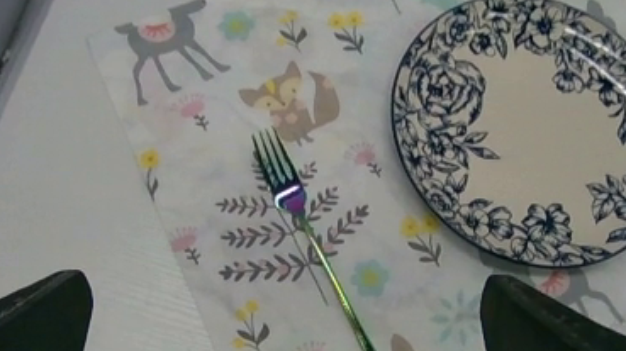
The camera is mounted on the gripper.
How much more forward travel do the fingers need to be level with the fork? (in inches) Round it. Format: JSON
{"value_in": 9}
How far is it from the fingertips to the blue-patterned plate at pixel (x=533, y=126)? (in inches) Round it. Format: JSON
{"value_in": 15}
Give the straight-line distance between the cloth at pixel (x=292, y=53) and the tool tip. (in inches) Round it. Format: JSON
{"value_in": 15}
